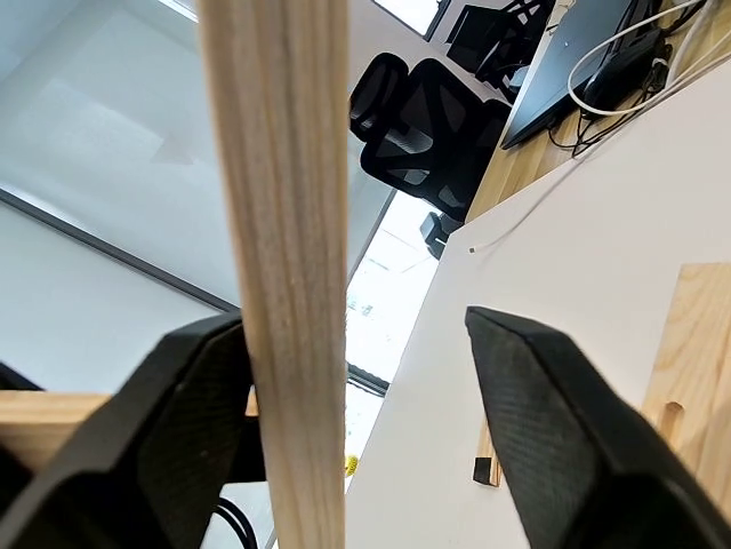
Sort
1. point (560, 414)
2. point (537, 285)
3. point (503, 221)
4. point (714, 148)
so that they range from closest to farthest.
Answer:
point (560, 414), point (714, 148), point (537, 285), point (503, 221)

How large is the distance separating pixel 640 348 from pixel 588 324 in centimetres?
5.2

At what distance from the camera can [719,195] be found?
249 millimetres

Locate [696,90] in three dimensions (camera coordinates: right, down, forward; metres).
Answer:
(0.307, -0.189, 0.314)

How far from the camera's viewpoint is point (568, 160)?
455 millimetres

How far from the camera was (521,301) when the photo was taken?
40.0 centimetres

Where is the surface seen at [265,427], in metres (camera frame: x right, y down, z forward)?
(-0.022, 0.029, 0.076)

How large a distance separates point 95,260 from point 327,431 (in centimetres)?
166.9

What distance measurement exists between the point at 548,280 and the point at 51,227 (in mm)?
1730

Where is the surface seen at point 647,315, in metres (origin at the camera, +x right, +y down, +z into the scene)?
(0.209, 0.015, 0.257)

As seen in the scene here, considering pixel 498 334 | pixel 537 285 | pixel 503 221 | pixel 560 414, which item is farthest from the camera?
pixel 503 221

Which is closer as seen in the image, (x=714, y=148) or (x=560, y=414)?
(x=560, y=414)

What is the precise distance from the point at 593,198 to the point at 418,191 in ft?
3.61

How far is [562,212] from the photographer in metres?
0.41

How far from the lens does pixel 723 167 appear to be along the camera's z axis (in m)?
0.26

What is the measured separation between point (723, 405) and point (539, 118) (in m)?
0.54

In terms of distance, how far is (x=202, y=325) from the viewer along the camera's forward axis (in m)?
0.08

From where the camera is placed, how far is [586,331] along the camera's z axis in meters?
0.30

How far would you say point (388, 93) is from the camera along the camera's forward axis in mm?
1394

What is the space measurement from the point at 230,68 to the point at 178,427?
56 mm

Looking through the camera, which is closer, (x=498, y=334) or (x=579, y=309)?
(x=498, y=334)

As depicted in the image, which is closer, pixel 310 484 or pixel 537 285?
pixel 310 484

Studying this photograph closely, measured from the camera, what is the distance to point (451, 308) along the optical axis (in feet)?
1.81
